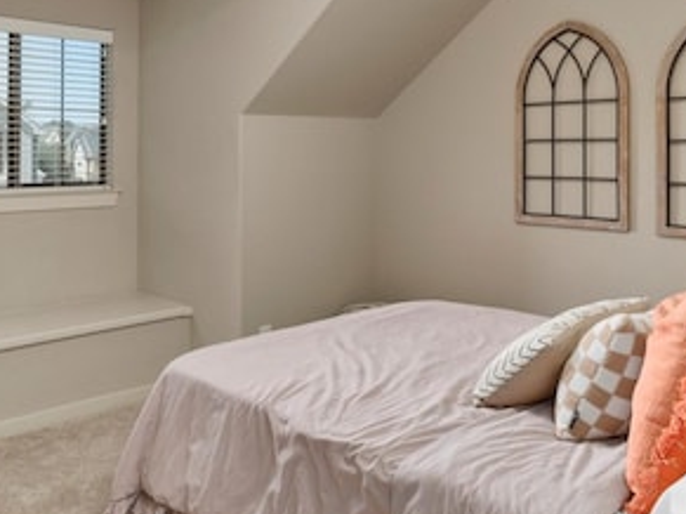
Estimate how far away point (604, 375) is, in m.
1.656
